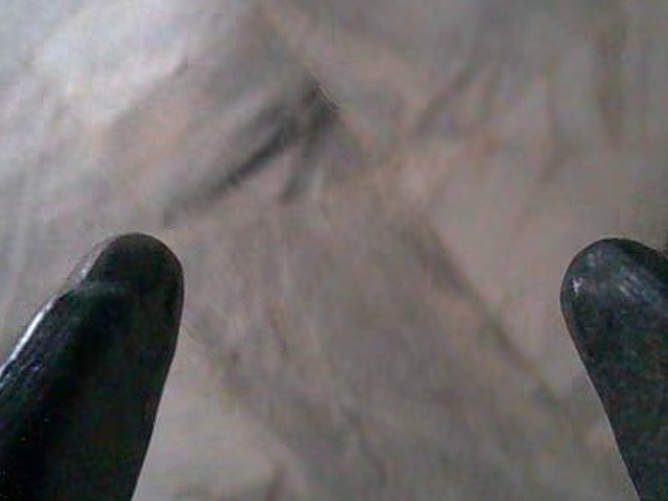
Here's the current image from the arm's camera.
| point (71, 339) distance from viewpoint (cm) | 6.8 |
| depth of point (207, 488) (cm) | 74.9 |
| point (544, 402) depth from viewpoint (cm) | 63.7 |
| point (15, 20) vs point (448, 437) depth delta (cm) | 11.0 |
| range to point (410, 246) (cm) | 66.0 |
